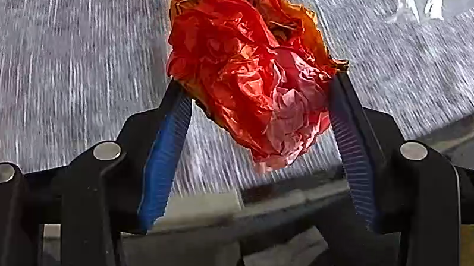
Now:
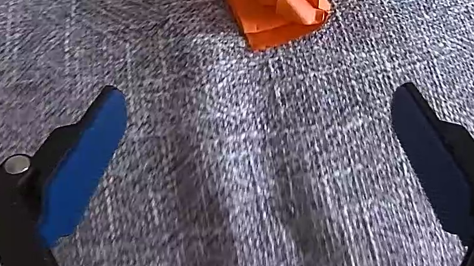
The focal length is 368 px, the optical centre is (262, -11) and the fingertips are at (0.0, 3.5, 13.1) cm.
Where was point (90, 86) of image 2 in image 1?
[103, 25]
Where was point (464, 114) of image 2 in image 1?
[345, 46]
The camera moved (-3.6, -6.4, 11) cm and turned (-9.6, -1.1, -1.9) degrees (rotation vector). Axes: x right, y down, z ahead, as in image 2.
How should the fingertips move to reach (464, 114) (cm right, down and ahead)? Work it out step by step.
Same point in image 1: (345, 46)
Lens distortion: too large to triangulate
Estimated depth ≈ 15.6 cm
Right of the camera ≈ 10.1 cm
Down from the camera ≈ 6.3 cm
Offset = (right, down, depth) - fingertips = (10.1, 6.3, 15.6) - (0.0, 3.5, 13.1) = (10.1, 2.8, 2.5) cm
Between the fingers? no
